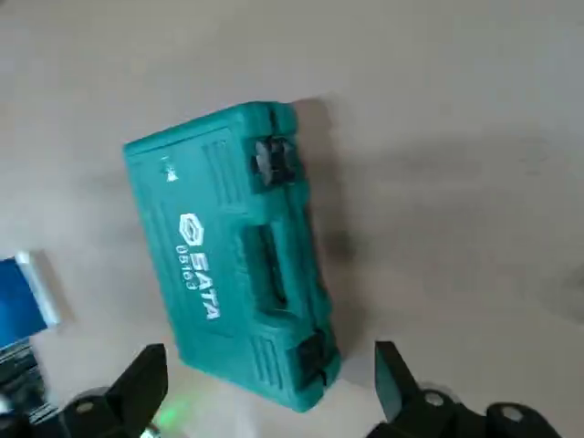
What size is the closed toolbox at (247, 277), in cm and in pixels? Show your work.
Physical size ≈ 33.3 cm
Edges: (204, 116), (282, 404)
Size in pixels = √((282 − 204)² + (404 − 116)²) = 298 px
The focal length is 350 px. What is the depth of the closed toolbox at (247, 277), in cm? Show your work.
Depth = focal length × physical size ÷ size in pixels = 350 × 33.3 ÷ 298 = 39.1 cm
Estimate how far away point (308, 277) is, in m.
0.399
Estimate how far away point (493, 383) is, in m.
0.354
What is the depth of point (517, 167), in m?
0.293
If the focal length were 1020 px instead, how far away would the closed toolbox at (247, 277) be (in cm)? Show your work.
Depth = focal length × physical size ÷ size in pixels = 1020 × 33.3 ÷ 298 = 114.0 cm
